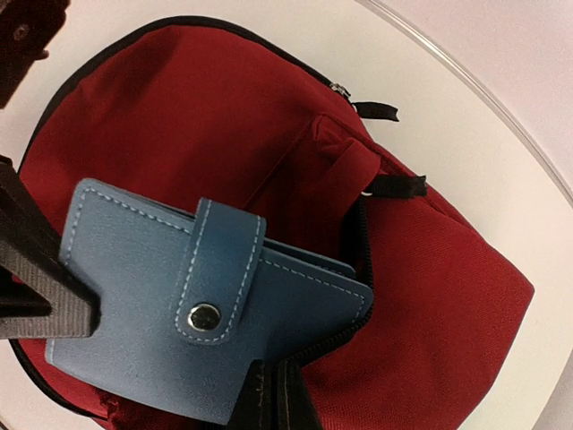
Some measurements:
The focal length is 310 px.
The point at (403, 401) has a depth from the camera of 12.8 centimeters.
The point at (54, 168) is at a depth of 18.3 centimeters.
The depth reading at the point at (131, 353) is 9.0 centimeters.
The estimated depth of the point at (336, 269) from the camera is 11.0 centimeters.
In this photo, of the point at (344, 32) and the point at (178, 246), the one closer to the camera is the point at (178, 246).
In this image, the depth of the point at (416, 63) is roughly 32.7 centimeters.
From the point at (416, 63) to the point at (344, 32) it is 9.8 centimeters.
